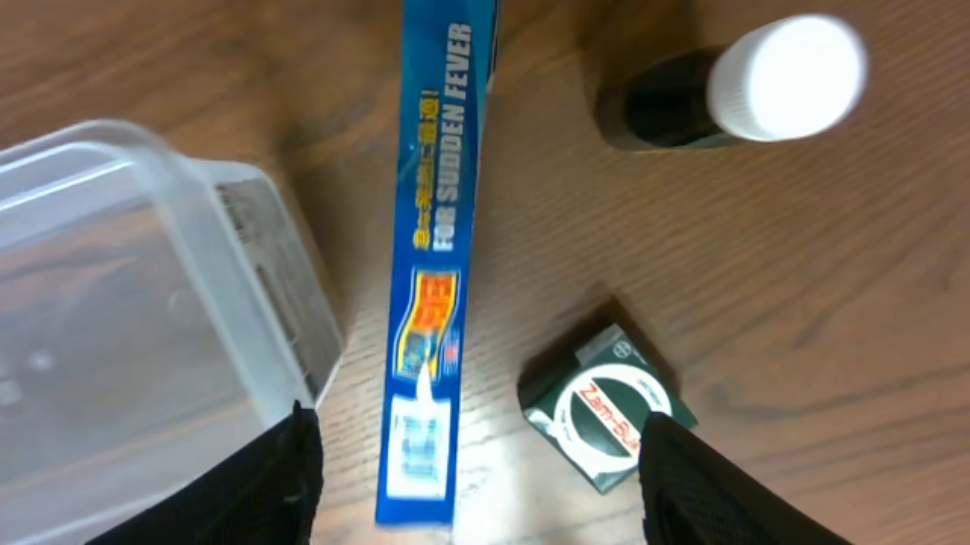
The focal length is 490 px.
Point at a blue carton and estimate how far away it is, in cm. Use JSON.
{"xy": [437, 259], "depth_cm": 14.5}
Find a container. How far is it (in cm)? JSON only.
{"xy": [137, 288], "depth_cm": 24.6}
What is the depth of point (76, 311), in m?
0.249
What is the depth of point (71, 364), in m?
0.255
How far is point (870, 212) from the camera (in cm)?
23.9
